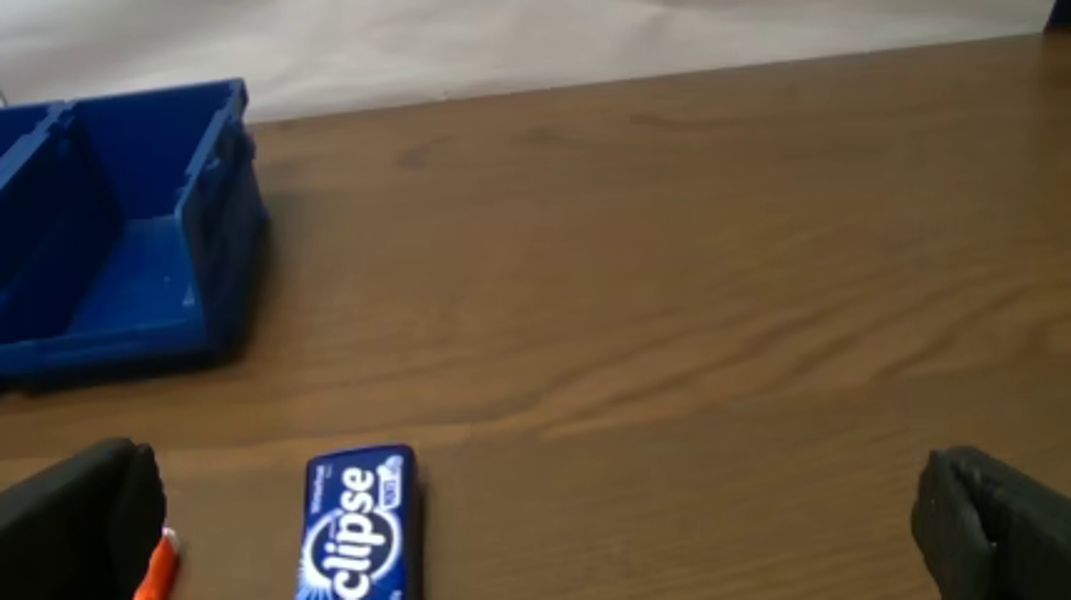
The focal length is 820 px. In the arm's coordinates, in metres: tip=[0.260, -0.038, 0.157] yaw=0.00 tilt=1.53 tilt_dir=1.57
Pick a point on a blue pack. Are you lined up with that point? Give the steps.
Blue pack: pixel (359, 591)
Going straight down, the gripper lands: below the image
Error right in the image ~ -0.070 m
Error up in the image ~ 0.080 m
Image right, in the arm's axes = (cos(yaw), sin(yaw)) = (cos(0.00), sin(0.00)) = (1.000, 0.000)
Image up, in the arm's axes = (-sin(yaw), cos(yaw)) = (0.000, 1.000)
Move = error right * image right + error up * image up = -0.070 * (1.000, 0.000) + 0.080 * (0.000, 1.000) = (-0.070, 0.080) m
Target = tip + move = (0.260, -0.038) + (-0.070, 0.080) = (0.190, 0.042) m
Length of the move = sqrt((-0.070)**2 + 0.080**2) = 0.106 m
Lined up (within 0.02 m)? 0.106 >= 0.02, so no
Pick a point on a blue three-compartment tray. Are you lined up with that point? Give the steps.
Blue three-compartment tray: pixel (16, 242)
Going straight down, the gripper lands: below the image
Error right in the image ~ -0.255 m
Error up in the image ~ 0.232 m
Image right, in the arm's axes = (cos(yaw), sin(yaw)) = (cos(0.00), sin(0.00)) = (1.000, 0.000)
Image up, in the arm's axes = (-sin(yaw), cos(yaw)) = (0.000, 1.000)
Move = error right * image right + error up * image up = -0.255 * (1.000, 0.000) + 0.232 * (0.000, 1.000) = (-0.255, 0.232) m
Target = tip + move = (0.260, -0.038) + (-0.255, 0.232) = (0.005, 0.194) m
Length of the move = sqrt((-0.255)**2 + 0.232**2) = 0.345 m
Lined up (within 0.02 m)? 0.345 >= 0.02, so no
